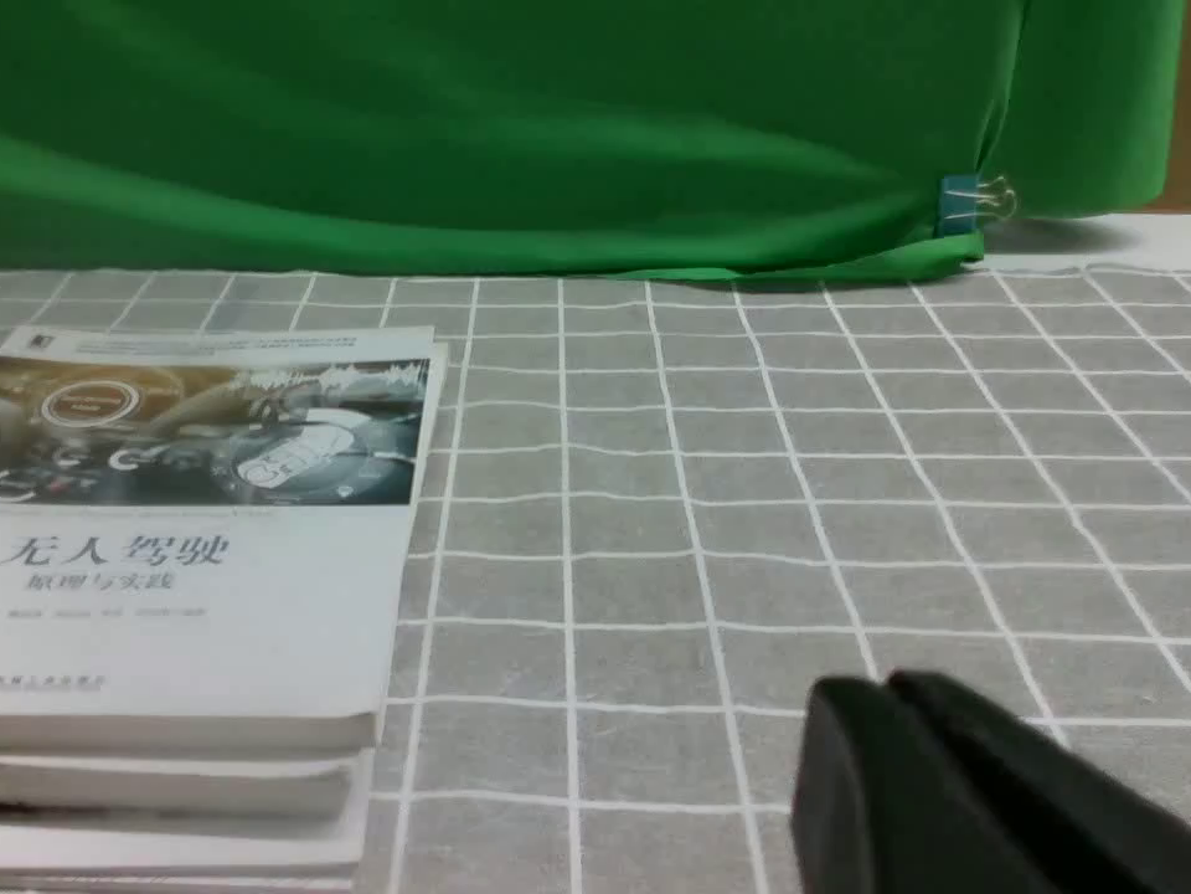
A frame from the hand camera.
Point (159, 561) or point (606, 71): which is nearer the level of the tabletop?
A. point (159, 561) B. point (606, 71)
A
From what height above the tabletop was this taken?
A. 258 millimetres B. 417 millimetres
A
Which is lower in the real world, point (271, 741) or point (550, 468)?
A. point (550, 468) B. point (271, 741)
A
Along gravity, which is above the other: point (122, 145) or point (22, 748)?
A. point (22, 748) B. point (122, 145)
B
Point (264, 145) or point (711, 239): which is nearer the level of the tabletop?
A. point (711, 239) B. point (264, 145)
A
